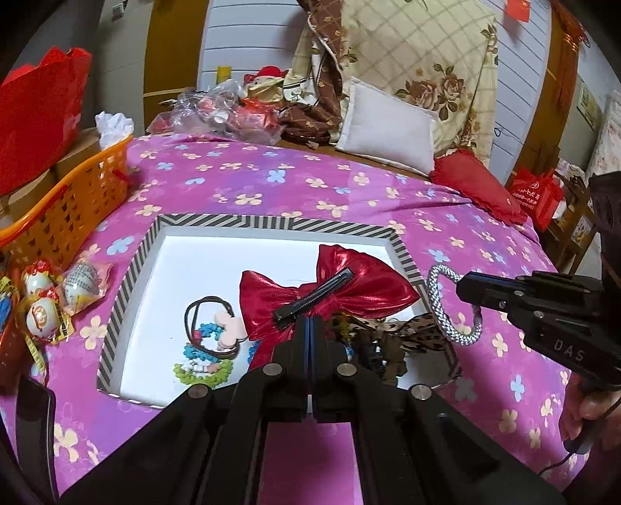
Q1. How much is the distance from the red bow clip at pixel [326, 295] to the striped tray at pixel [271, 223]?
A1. ~187 millimeters

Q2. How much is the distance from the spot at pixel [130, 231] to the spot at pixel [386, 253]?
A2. ~388 millimeters

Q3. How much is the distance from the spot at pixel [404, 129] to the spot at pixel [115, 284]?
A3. ~977 millimeters

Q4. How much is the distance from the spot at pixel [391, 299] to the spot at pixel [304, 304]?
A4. ~53 millimeters

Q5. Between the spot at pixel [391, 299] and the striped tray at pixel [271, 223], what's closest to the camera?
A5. Going with the spot at pixel [391, 299].

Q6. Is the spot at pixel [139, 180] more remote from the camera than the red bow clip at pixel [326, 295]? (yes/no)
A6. Yes

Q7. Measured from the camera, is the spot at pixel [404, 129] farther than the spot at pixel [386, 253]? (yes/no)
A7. Yes

